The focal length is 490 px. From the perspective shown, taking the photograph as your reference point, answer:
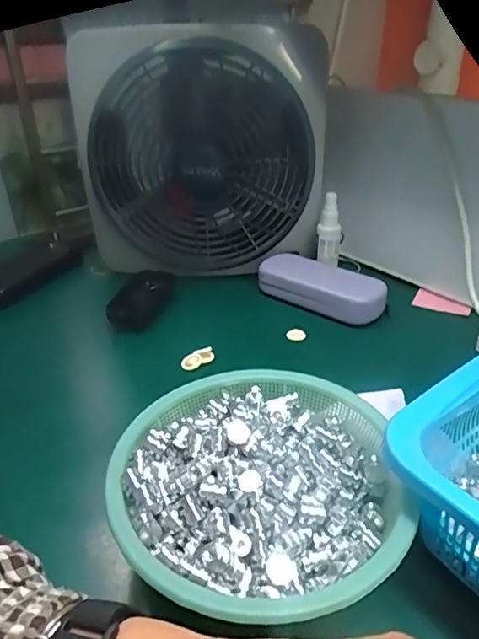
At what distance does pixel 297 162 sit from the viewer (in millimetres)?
598

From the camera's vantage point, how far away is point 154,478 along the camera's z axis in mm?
295

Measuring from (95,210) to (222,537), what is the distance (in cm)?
48.0

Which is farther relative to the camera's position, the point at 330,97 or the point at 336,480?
the point at 330,97

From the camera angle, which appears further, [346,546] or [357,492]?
[357,492]

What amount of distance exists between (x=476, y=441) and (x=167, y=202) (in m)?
0.462

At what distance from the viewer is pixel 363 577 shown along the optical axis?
0.798 feet

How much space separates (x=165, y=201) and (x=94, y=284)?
0.157 meters

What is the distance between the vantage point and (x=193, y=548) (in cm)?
27.8

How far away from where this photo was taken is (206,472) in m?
0.304

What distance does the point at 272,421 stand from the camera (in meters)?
0.351

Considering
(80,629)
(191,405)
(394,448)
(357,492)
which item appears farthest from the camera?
(191,405)

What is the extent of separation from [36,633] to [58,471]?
0.650 m

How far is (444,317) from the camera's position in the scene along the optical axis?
23.28 inches

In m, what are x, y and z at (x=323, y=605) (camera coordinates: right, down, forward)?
(0.040, 0.137, 0.232)

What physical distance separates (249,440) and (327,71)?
2.368 metres

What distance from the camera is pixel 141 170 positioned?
615 mm

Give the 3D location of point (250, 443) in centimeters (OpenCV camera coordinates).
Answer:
(0.8, 8.5, 33.3)

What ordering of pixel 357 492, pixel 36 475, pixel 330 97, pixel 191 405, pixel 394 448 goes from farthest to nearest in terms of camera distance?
1. pixel 36 475
2. pixel 330 97
3. pixel 191 405
4. pixel 357 492
5. pixel 394 448

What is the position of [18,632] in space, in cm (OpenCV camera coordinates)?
(-9.3, 13.1, 20.4)

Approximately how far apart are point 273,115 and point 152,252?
23.9 centimetres

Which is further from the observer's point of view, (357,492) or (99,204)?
(99,204)

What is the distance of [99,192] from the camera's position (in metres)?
0.620
